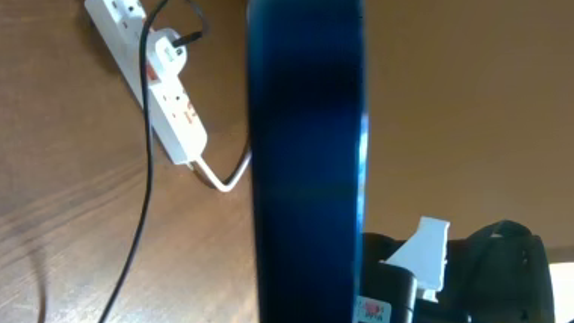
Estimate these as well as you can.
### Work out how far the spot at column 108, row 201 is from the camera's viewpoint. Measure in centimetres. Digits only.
48.5

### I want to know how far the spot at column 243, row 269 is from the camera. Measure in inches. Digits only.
27.1

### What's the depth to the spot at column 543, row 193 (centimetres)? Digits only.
83.9

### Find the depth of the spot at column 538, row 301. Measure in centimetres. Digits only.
23.8

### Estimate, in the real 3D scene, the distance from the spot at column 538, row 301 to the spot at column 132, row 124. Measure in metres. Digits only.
0.434

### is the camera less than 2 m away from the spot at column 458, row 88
yep

